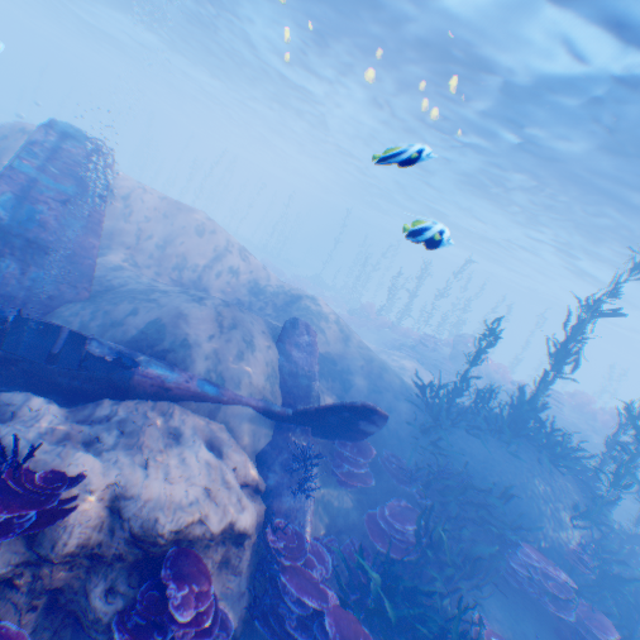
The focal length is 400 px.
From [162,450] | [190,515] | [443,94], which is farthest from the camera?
[443,94]

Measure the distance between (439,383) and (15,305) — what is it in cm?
1071

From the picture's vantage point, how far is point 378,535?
27.3ft

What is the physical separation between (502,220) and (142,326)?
3279 cm

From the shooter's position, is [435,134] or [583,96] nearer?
[583,96]

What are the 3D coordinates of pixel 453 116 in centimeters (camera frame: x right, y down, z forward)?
(652, -1003, 2029)

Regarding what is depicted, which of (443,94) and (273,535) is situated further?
(443,94)

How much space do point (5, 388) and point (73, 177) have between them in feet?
18.7

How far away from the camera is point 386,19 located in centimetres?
1531

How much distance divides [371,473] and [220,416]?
173 inches

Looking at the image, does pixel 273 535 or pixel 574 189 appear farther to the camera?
pixel 574 189

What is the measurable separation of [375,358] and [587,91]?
1133cm

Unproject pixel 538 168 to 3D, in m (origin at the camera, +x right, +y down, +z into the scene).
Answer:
(11.05, -7.72, 21.19)

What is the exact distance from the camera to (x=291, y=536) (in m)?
6.81

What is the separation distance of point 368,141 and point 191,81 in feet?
78.2

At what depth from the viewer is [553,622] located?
873 cm

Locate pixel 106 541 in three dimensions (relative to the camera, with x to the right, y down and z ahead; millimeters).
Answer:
(-2465, 2554, 4554)

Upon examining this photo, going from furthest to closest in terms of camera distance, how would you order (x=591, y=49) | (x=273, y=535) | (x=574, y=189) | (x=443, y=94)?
(x=574, y=189)
(x=443, y=94)
(x=591, y=49)
(x=273, y=535)

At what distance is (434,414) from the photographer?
11.5 metres

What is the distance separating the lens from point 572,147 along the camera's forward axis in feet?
57.7

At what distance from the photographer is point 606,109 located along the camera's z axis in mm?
14177

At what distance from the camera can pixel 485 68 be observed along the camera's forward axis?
15282 mm

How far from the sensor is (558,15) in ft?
37.3
